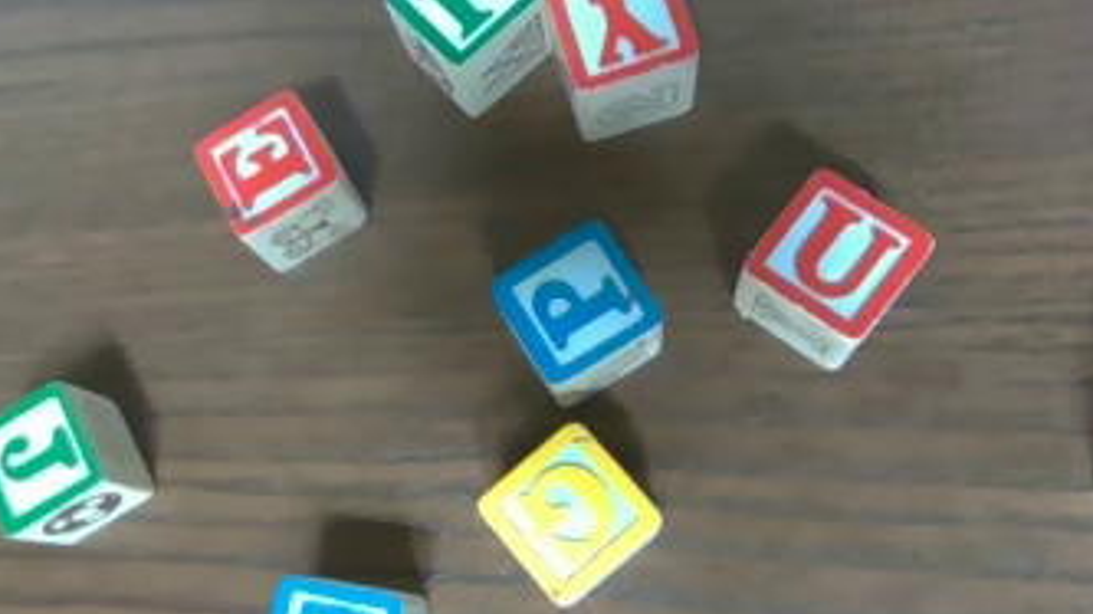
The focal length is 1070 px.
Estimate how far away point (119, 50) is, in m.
0.32
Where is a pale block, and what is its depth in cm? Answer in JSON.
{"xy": [54, 454], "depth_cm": 26.3}
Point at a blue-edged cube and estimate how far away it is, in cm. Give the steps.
Location: (579, 310)
Edge pixels: (523, 351), (639, 276)
Span in pixels = sqrt((639 - 523)^2 + (351 - 276)^2) = 138 px
Actual span ≈ 3.1 cm
Distance from the camera = focal length * actual span / span in pixels = 1070 * 3.1 / 138 = 24.0 cm
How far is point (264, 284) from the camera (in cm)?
29.3
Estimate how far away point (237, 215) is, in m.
0.27
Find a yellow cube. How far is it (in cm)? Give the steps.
Location: (572, 513)
Edge pixels: (524, 460), (615, 568)
Span in pixels = sqrt((615 - 524)^2 + (568 - 460)^2) = 141 px
Actual span ≈ 3.0 cm
Distance from the camera = focal length * actual span / span in pixels = 1070 * 3.0 / 141 = 22.8 cm
